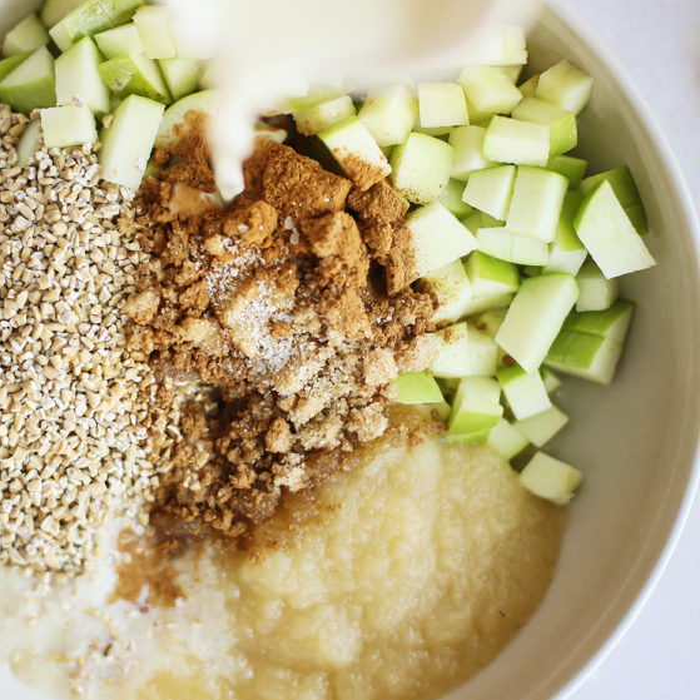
The estimated length of the green apple cube @ x=536, y=317 is 0.023 metres.
The direct distance between the green apple cube @ x=536, y=317 and the brown sugar @ x=272, y=328 works out to 0.064 metres.
The brown sugar @ x=272, y=328 has a width of 0.068 metres.
The estimated width of the green apple cube @ x=536, y=317 is 0.013 metres.
